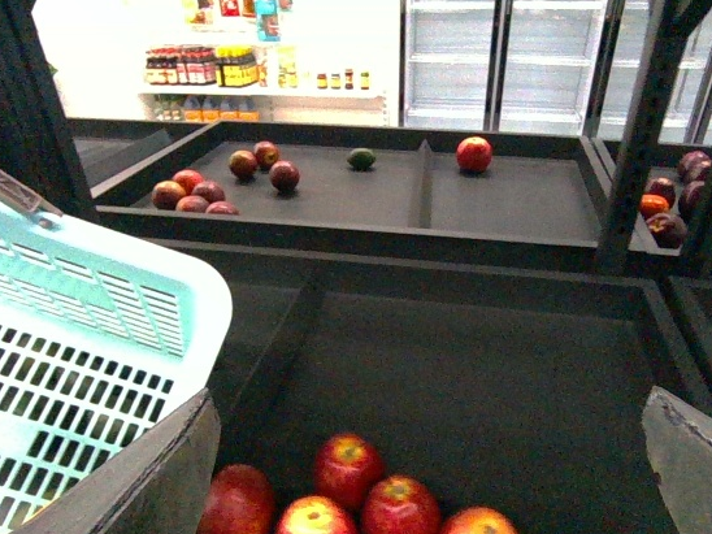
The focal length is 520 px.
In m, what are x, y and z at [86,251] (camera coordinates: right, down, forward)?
(-0.178, -0.010, 0.349)

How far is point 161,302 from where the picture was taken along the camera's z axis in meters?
0.391

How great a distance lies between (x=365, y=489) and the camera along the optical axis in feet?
1.763

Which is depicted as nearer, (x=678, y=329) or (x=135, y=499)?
(x=135, y=499)

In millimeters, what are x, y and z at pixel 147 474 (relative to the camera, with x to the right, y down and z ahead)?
(-31, 31, 77)

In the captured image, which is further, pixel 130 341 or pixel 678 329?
pixel 678 329

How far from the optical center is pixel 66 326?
500 millimetres

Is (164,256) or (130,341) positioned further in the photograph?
(130,341)

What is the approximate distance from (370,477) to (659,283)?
612 millimetres

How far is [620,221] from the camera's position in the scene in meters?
0.824

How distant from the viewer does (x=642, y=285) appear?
824 millimetres

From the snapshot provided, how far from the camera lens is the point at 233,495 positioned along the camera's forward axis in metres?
0.493

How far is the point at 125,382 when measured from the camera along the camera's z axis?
47.3cm

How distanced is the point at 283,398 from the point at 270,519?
14.7cm

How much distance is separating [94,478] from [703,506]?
0.308ft

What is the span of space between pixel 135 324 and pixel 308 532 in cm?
24.7

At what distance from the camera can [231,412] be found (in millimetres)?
473
